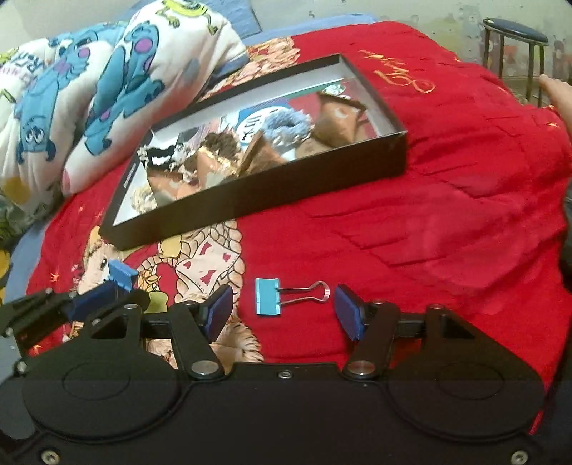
1. How far back from the lens is point 300,242?
a) 7.8 in
b) 15.7 in
a
2. How far back from the lens is point 324,204?
a) 8.4 in
b) 4.8 in
c) 2.8 in
d) 1.6 in
a
3. How far back from the lens is point 207,233?
a) 9.4 in
b) 32.9 in
c) 14.3 in
d) 21.7 in
a
4. How far back from the lens is point 494,248?
a) 2.6 in
b) 5.3 in
c) 10.8 in
b
